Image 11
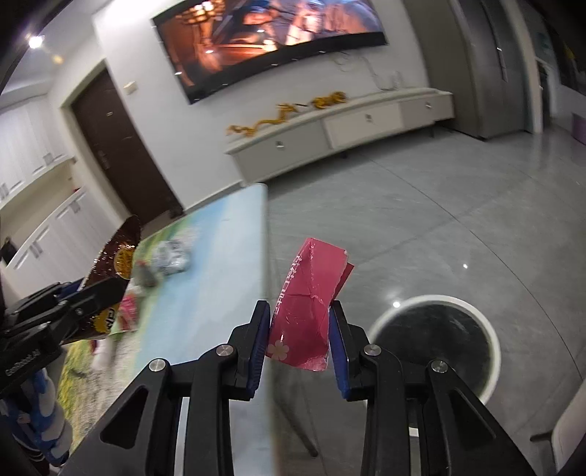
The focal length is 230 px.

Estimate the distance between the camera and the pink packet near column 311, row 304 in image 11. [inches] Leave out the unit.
4.3
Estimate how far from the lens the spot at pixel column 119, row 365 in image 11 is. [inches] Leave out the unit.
8.7
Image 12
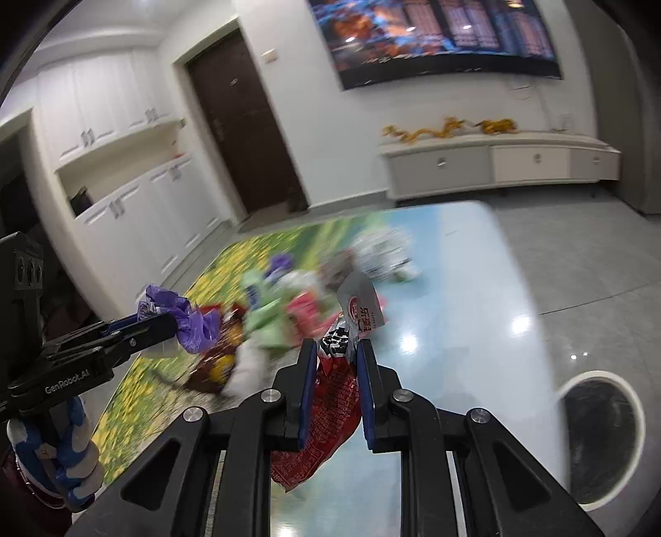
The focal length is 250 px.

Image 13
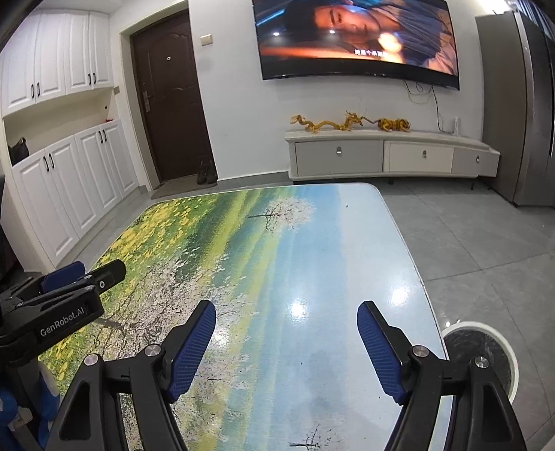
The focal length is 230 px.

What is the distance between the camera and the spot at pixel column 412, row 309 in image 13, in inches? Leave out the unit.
8.1
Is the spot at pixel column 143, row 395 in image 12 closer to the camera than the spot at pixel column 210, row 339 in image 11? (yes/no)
No.
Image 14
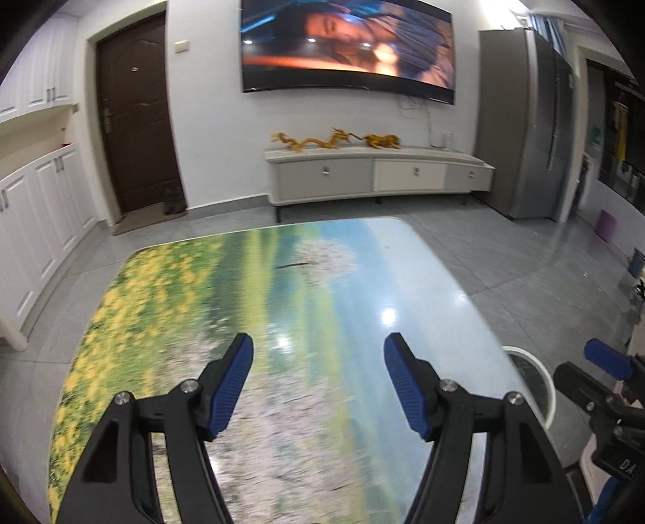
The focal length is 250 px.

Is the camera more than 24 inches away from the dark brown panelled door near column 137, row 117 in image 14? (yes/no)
Yes.
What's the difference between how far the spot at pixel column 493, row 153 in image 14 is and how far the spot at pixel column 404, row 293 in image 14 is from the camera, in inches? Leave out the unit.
48.8
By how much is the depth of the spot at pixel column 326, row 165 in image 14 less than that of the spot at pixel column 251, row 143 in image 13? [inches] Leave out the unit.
14.1
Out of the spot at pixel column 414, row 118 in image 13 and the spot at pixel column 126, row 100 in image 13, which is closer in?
spot at pixel column 414, row 118 in image 13
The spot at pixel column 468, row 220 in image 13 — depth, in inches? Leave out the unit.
42.3
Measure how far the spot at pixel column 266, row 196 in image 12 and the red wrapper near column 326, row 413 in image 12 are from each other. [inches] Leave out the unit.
106.0
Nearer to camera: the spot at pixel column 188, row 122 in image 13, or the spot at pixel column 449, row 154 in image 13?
spot at pixel column 449, row 154 in image 13
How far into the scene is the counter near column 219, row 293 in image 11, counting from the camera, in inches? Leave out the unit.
10.3
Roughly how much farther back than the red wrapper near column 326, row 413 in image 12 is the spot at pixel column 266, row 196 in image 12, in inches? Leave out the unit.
95.0
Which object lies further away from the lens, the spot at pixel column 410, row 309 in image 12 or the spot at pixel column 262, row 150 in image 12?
spot at pixel column 262, row 150 in image 12
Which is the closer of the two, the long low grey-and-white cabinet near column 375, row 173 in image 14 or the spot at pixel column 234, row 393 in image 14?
spot at pixel column 234, row 393 in image 14
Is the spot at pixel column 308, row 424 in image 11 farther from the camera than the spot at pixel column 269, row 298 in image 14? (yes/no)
Yes.
